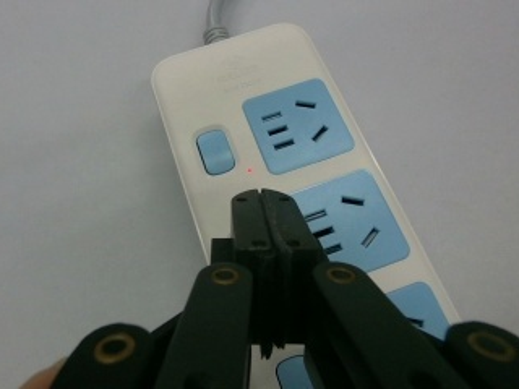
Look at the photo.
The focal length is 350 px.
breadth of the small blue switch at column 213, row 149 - 1.1 centimeters.
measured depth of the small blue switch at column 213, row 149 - 13.4 centimeters.
